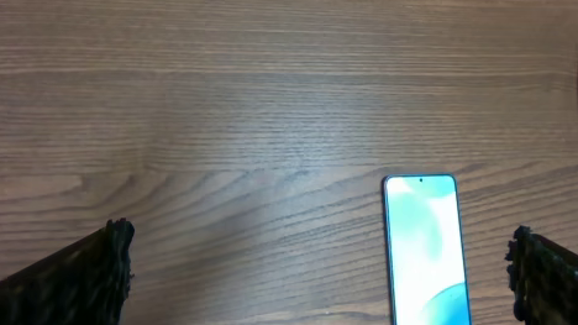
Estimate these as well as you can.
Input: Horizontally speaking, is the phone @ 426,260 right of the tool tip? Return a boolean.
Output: True
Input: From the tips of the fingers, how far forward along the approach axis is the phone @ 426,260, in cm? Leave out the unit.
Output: 20.1
